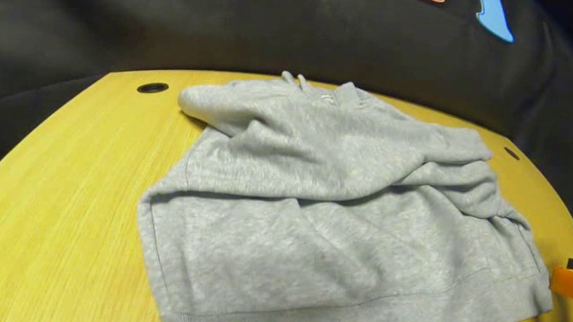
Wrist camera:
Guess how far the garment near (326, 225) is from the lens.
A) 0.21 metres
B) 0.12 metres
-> A
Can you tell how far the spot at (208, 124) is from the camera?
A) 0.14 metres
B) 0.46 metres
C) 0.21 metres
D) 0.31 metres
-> D
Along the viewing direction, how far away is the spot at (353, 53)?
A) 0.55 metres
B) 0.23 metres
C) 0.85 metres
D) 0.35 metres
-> A
